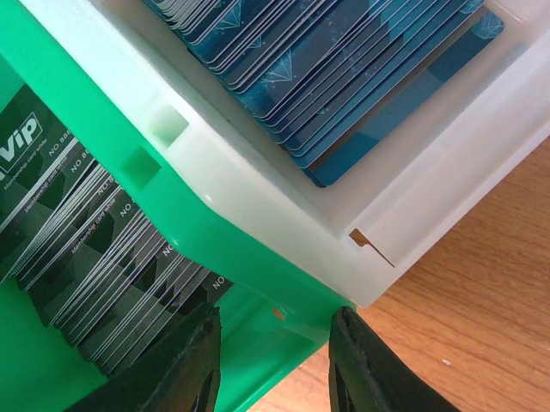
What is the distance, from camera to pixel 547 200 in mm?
116

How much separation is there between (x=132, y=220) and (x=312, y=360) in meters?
0.09

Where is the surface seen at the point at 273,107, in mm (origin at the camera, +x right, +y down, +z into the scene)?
(0, -31, 106)

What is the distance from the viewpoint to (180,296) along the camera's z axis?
126mm

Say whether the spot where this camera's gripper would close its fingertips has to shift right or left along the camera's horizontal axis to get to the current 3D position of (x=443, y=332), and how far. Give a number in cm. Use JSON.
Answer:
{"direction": "right", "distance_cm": 6.0}

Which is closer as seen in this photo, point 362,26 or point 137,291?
point 362,26

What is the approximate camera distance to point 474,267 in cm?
12.0

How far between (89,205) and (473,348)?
156mm

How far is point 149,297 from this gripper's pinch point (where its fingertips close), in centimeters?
5.9

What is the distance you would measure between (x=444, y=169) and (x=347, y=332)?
4.6cm

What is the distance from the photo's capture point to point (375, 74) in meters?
0.10

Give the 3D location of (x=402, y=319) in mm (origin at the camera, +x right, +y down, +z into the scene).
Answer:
(48, 43, 125)

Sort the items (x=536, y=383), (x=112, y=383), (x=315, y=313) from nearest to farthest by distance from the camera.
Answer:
1. (x=112, y=383)
2. (x=315, y=313)
3. (x=536, y=383)

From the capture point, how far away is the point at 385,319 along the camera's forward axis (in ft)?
0.41

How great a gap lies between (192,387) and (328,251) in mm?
42

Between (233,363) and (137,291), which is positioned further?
(137,291)

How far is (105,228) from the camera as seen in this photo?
0.437ft

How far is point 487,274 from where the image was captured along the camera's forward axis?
11.9 cm

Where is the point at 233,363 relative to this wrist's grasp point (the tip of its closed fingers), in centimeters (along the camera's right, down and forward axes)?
(-1.5, 1.8, 1.0)

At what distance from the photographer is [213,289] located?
12.3cm

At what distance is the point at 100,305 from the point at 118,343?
0.02 metres

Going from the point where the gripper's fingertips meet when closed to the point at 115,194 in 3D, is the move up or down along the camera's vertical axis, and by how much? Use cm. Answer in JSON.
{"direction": "up", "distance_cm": 3.7}

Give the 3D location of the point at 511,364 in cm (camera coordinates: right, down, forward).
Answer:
(8.4, 5.6, 11.7)

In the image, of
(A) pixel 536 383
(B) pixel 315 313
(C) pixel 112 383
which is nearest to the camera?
(C) pixel 112 383

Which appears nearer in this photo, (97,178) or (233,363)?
(233,363)

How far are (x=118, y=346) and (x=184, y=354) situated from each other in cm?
8.8

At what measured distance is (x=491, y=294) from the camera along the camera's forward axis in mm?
119
